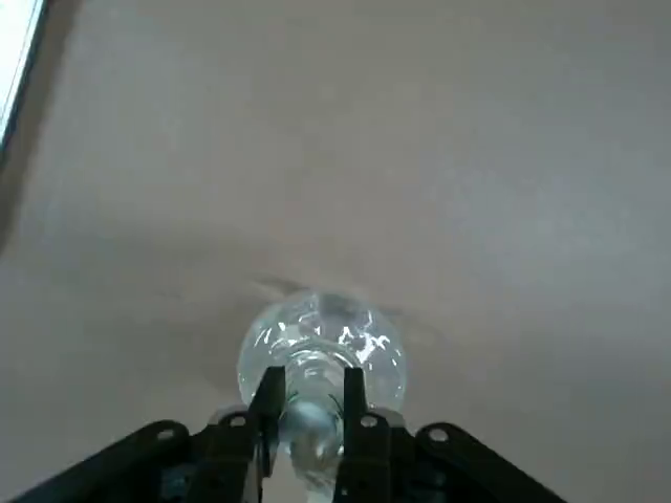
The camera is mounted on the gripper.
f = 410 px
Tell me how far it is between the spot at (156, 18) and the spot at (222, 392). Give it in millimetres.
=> 214 millimetres
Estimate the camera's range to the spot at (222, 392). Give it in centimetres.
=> 23.8 centimetres
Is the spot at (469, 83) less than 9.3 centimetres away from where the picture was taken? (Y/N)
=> N
